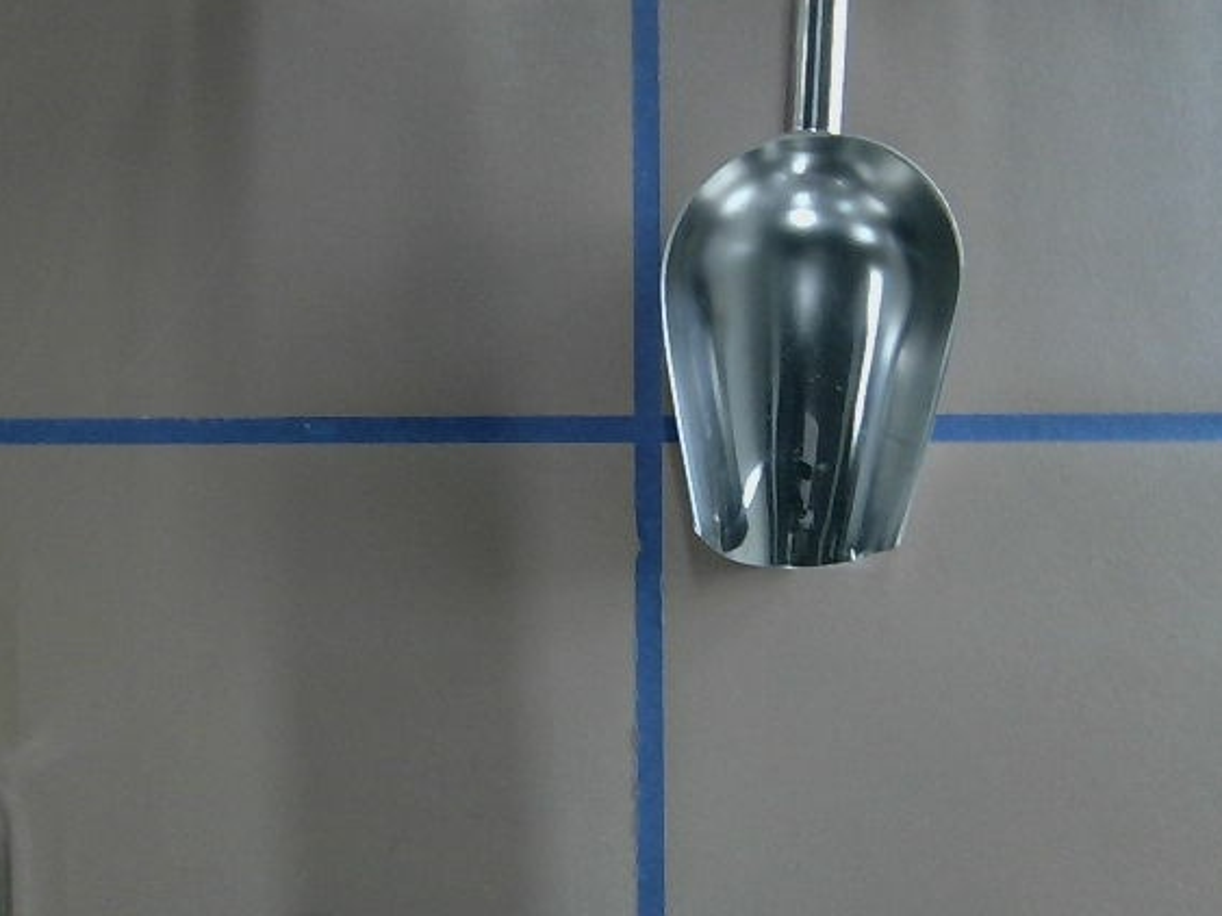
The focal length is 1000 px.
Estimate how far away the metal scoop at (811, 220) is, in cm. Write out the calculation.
Physical size ≈ 8.7 cm
Opposite edges: (678, 220), (951, 220)
Apparent size = 951 - 678 = 273 px
Depth = focal length × physical size / apparent size = 1000 × 8.7 / 273 = 31.9 cm
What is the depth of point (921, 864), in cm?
35.2
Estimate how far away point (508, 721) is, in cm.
36.4
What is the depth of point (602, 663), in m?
0.363
